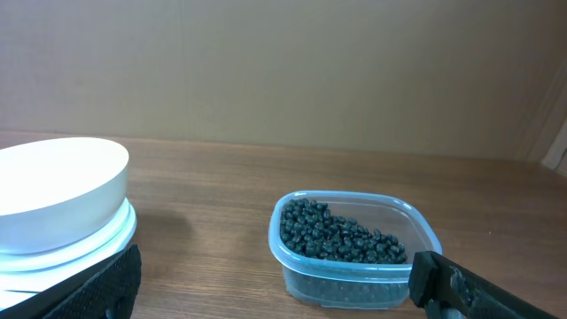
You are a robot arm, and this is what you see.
Quick one: pixel (564, 231) or pixel (493, 155), which is farther out from the camera?
A. pixel (493, 155) B. pixel (564, 231)
-> A.
What distance is pixel (461, 196) from the camera at?
A. 0.482 metres B. 1.011 metres
-> A.
What's the range from the camera to pixel (235, 126)?
A. 0.258 metres B. 0.622 metres C. 0.967 metres D. 0.400 metres
-> B.
How far is pixel (461, 196) located from pixel (492, 43)?
A. 0.290 metres B. 0.142 metres
-> A.
Find out if pixel (35, 304) is farther than 0.13 metres from the camera
A. Yes B. No
-> B.
